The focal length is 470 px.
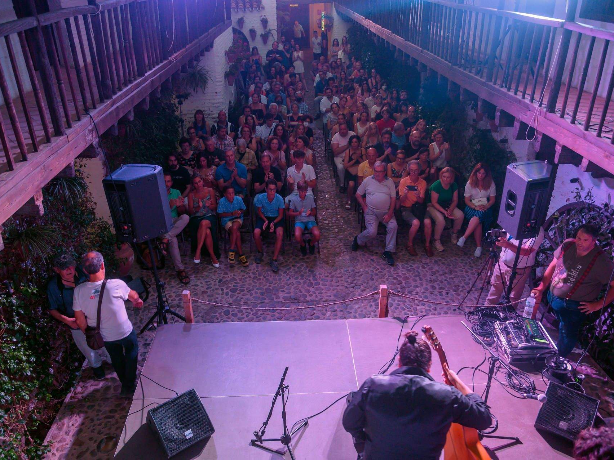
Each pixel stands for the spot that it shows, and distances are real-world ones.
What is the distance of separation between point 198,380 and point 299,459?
1.33m

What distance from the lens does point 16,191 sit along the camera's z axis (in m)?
3.40

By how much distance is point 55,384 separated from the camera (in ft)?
15.9

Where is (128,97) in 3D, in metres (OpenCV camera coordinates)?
(-2.13, -1.58, 5.65)

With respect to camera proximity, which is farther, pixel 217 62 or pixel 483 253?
pixel 217 62

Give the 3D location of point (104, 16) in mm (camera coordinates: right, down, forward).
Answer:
(-2168, -2284, 5054)

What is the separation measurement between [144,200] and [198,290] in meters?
1.87

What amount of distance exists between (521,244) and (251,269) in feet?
12.4

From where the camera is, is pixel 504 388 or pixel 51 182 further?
pixel 51 182

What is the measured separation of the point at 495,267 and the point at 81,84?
507 cm

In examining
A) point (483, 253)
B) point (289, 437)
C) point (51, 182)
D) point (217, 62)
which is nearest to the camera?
point (289, 437)

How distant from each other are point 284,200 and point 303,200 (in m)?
0.35

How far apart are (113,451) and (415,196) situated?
5409 millimetres

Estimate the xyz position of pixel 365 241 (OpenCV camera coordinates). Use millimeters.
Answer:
(953, 191, 7519)

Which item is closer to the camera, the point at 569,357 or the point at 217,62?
the point at 569,357

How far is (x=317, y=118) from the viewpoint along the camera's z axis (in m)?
13.9

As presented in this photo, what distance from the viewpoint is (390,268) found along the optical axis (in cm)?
707

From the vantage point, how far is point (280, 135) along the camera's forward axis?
8697 millimetres

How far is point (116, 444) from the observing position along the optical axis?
434 cm

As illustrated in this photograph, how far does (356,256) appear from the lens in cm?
741

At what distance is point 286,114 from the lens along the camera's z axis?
37.8ft

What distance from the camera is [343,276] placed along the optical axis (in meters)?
6.91

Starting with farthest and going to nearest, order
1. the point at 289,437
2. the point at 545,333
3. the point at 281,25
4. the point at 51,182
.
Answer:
the point at 281,25 → the point at 51,182 → the point at 545,333 → the point at 289,437
